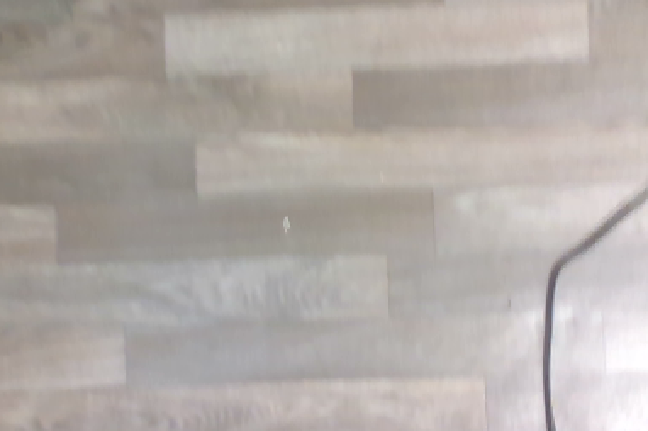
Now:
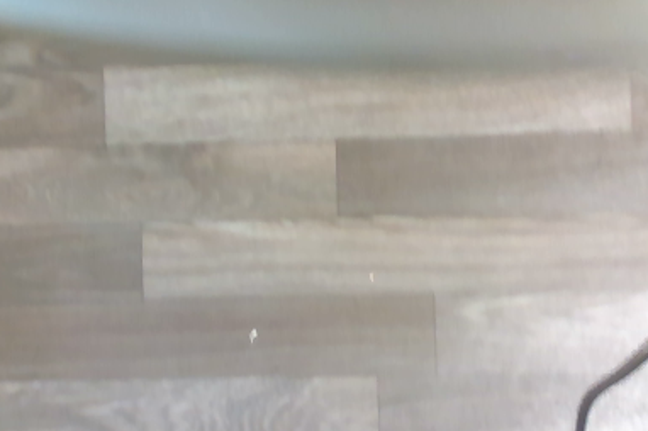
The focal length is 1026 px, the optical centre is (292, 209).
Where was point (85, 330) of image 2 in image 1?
[150, 222]
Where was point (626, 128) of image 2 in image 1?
[585, 58]
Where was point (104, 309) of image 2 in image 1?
[165, 206]
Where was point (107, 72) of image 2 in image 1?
[167, 19]
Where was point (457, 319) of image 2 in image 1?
[451, 209]
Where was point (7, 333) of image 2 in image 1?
[87, 226]
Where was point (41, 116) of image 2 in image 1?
[112, 50]
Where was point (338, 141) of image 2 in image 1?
[354, 71]
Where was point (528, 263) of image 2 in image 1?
[507, 162]
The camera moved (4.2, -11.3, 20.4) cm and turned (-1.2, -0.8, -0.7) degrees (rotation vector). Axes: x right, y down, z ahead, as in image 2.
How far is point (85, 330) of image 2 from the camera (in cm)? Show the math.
Same point in image 1: (150, 222)
Lens distortion: small
With the camera's turn undone = (150, 222) rotated by (1.2, 0.8, 0.7) degrees = (165, 199)
Disparity in y = 199 − 330 = -131 px
Pixels from centre = 199 − 209 = -10 px
Depth = (focal length × move down − pixels from centre × move ahead) ÷ disparity = (1026 × (-11.3) − (-10) × 20.4) ÷ (-131) = (-11593.8 − (-204)) ÷ (-131) = -11389.8 ÷ (-131) = 86.9 cm
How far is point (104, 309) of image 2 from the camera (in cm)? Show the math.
Same point in image 1: (165, 206)
Lens distortion: small
With the camera's turn undone = (165, 206) rotated by (1.2, 0.8, 0.7) degrees = (180, 183)
Disparity in y = 183 − 309 = -126 px
Pixels from centre = 183 − 209 = -26 px
Depth = (focal length × move down − pixels from centre × move ahead) ÷ disparity = (1026 × (-11.3) − (-26) × 20.4) ÷ (-126) = (-11593.8 − (-530.4)) ÷ (-126) = -11063.4 ÷ (-126) = 87.8 cm
